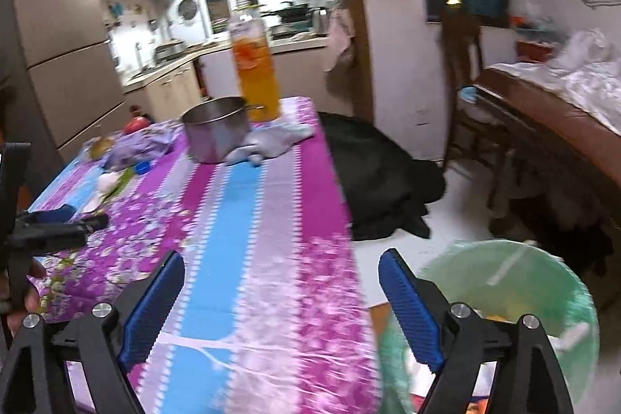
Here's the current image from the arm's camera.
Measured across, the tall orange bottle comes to 0.081 m.
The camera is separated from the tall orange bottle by 0.552 m.
